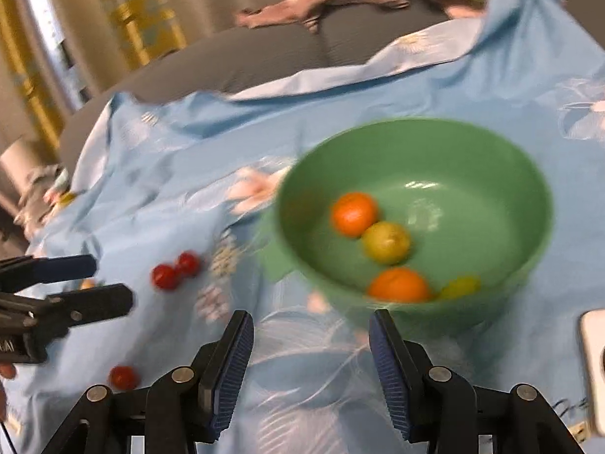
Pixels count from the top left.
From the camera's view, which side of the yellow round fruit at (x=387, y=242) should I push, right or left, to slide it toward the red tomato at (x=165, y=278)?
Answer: right
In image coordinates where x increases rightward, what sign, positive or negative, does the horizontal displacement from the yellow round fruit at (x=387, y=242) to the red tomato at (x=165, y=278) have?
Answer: negative
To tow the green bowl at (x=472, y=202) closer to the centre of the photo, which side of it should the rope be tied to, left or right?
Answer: left
